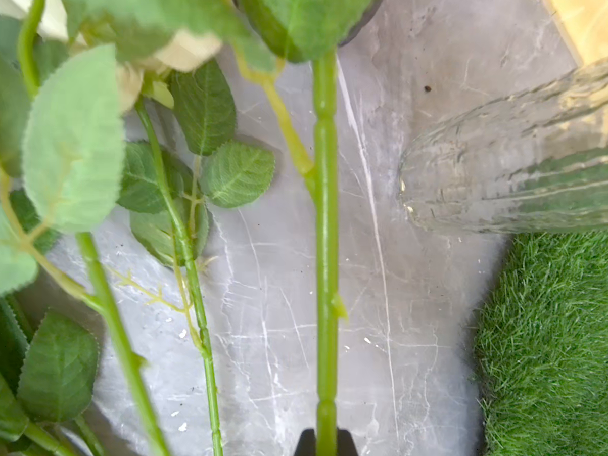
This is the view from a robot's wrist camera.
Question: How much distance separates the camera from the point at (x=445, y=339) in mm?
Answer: 275 mm

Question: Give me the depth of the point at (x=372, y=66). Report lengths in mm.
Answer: 254 mm

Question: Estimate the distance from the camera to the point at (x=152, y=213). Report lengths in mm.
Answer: 193 mm

